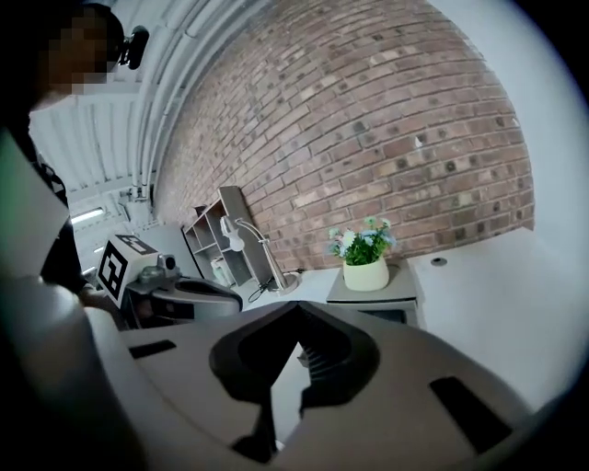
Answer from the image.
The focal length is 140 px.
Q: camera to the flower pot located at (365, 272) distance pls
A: roughly 33.1 cm
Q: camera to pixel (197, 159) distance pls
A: roughly 92.5 cm
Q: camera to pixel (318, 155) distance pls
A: roughly 51.0 cm
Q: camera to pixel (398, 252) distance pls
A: roughly 48.0 cm
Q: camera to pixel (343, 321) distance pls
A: roughly 6.7 cm
